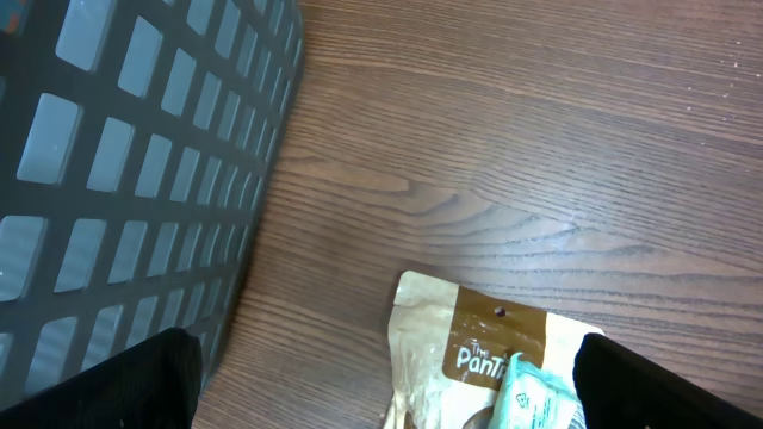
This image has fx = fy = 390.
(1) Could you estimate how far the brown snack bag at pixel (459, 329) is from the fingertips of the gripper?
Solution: roughly 19.0 cm
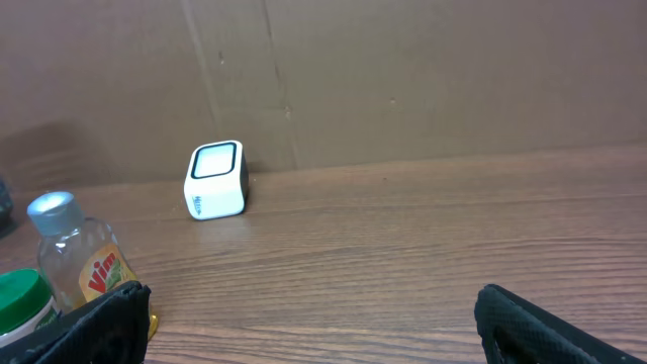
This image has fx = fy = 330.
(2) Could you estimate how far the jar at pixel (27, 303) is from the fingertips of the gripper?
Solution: roughly 32.9 cm
